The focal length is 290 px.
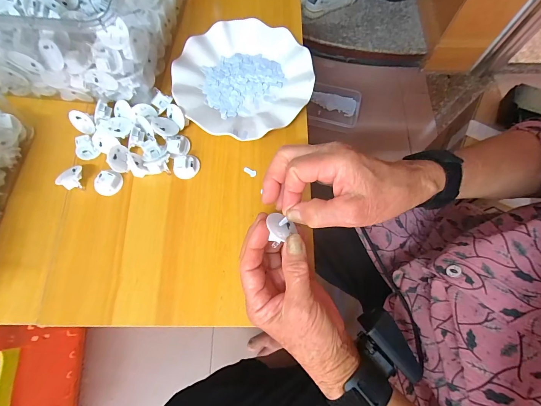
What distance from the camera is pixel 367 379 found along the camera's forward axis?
25.4 centimetres

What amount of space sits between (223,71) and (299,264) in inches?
11.65

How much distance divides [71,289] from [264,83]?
0.344 metres

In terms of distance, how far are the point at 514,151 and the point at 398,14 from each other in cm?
102.8

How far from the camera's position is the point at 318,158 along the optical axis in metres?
0.241

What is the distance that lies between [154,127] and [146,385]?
69.2 centimetres

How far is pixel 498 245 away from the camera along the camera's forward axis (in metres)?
0.260

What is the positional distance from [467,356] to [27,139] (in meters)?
0.538

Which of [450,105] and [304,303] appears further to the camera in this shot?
[450,105]

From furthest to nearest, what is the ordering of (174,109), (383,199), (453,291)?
(174,109), (453,291), (383,199)

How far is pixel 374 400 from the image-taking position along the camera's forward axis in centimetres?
24.6

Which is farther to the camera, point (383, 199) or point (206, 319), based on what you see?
point (206, 319)

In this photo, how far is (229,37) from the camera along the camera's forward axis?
41.2cm

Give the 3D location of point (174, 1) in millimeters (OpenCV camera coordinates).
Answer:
(-140, -294, 421)

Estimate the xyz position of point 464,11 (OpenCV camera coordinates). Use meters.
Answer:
(0.551, -0.543, 0.825)

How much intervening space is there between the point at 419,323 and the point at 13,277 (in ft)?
1.500

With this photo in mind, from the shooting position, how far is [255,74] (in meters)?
0.400

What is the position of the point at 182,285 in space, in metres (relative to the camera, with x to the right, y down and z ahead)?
(-0.097, 0.090, 0.316)

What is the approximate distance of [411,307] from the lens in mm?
337

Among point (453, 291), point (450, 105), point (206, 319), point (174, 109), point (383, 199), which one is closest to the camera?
point (383, 199)

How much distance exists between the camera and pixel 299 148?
26.6cm

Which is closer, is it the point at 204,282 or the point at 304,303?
the point at 304,303

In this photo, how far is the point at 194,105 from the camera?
37.7 cm
